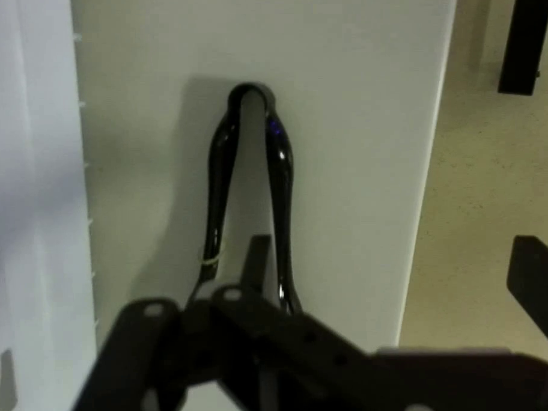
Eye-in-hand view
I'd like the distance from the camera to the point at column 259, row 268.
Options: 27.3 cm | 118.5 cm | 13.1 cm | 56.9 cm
13.1 cm
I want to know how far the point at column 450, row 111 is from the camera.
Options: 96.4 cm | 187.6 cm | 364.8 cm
96.4 cm
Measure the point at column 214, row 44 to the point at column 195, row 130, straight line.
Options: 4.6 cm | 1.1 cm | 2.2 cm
4.6 cm
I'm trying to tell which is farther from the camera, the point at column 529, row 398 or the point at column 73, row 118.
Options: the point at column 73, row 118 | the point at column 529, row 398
the point at column 73, row 118
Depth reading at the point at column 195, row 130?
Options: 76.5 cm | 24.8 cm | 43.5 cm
24.8 cm
